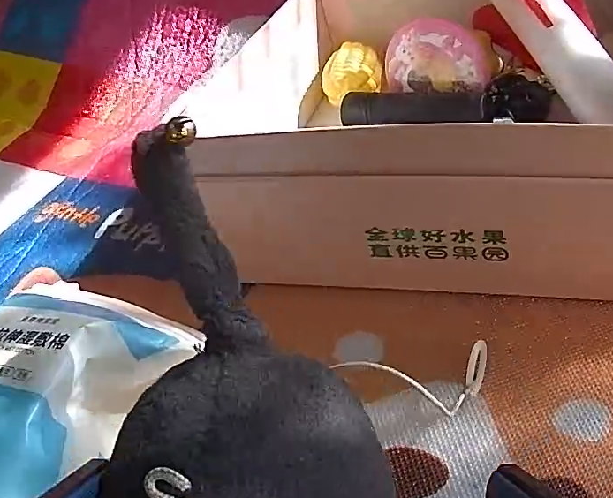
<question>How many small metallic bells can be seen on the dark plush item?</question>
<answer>One bell</answer>
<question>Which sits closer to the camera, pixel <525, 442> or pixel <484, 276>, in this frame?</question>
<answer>Pixel <525, 442>, I think.</answer>
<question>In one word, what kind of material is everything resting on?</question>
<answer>Fabric</answer>
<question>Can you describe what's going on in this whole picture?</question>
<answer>A dark plush object with a long, thin upright part stands in front of an open pinkish box holding several items, including something yellow and bumpy and a black cylinder. A white and blue packet lies to the left, and a thin white cord with a loop is on the right. Everything sits on colourful patterned cloth in bright, patchy light.</answer>
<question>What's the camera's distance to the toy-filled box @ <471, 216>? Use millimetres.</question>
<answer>I'd say 208mm.</answer>
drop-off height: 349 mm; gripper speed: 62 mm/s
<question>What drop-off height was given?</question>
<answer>349 mm</answer>
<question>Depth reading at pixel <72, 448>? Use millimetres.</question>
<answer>Its depth is about 180mm.</answer>
